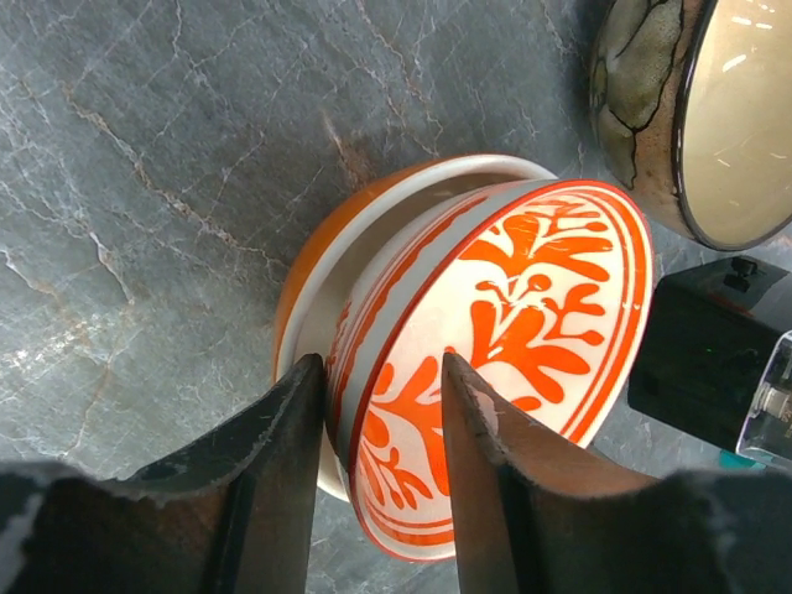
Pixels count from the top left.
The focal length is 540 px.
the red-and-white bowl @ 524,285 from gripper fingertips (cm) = 6.1
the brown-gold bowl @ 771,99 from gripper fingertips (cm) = 20.2
